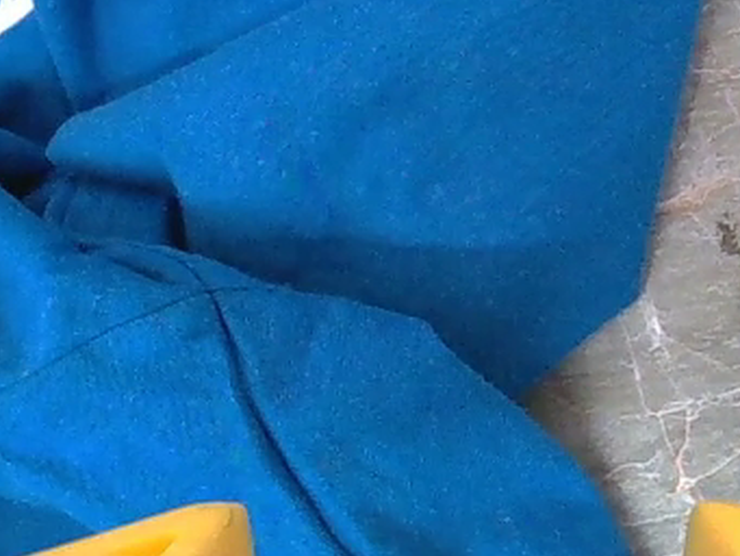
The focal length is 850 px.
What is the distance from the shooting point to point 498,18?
154mm

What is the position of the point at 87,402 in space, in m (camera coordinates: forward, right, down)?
(0.158, -0.049, 0.022)

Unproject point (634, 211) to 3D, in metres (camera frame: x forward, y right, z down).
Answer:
(0.158, 0.051, -0.013)

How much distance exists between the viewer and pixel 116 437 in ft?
0.519

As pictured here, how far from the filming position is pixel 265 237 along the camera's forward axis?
17.5 cm

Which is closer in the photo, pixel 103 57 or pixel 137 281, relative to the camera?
pixel 137 281

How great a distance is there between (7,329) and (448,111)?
0.090m

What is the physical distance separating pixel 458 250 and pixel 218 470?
0.060 meters

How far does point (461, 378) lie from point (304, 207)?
4.6 centimetres

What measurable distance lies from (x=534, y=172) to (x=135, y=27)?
0.098 meters

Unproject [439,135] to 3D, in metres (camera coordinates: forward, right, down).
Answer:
(0.161, 0.013, -0.027)

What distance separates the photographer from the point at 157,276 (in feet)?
0.527

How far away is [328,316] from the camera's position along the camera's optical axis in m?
0.160

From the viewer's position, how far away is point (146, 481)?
0.159 meters

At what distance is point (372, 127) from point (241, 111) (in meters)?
0.026

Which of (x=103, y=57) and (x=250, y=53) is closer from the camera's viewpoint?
(x=250, y=53)

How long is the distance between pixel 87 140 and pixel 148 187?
0.016 metres

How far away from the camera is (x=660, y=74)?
15.1cm

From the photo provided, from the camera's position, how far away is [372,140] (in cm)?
16.4

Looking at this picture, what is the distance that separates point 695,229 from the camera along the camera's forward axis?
0.158 m
